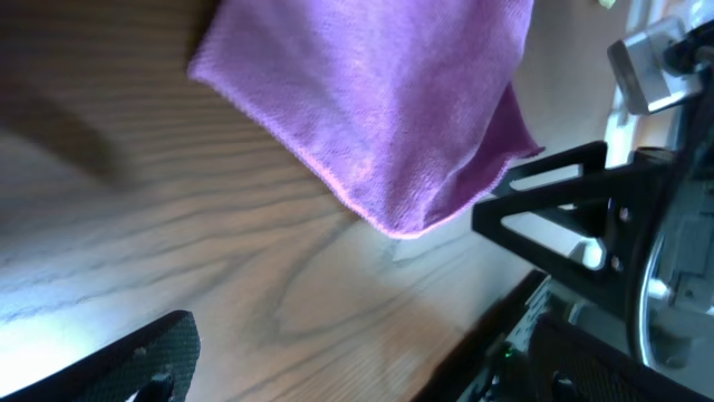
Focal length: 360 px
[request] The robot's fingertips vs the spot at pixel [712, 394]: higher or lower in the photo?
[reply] In the photo, the robot's fingertips appear higher than the spot at pixel [712, 394].
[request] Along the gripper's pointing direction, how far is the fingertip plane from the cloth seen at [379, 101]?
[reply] 0.126 m along the approach axis.
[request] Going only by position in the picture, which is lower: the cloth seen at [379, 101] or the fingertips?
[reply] In the picture, the fingertips appear lower than the cloth seen at [379, 101].
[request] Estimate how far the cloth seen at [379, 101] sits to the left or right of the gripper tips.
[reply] Approximately 0.011 m right.
